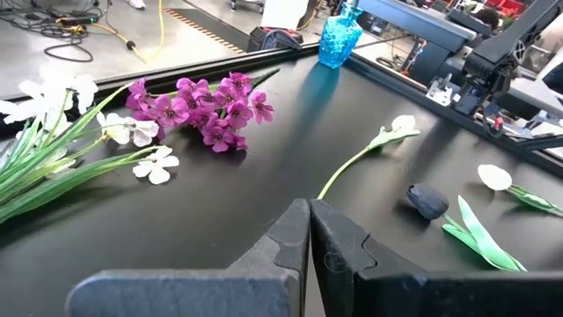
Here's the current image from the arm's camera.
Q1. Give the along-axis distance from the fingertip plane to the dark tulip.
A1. 183 mm

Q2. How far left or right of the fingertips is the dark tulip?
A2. 146 mm right

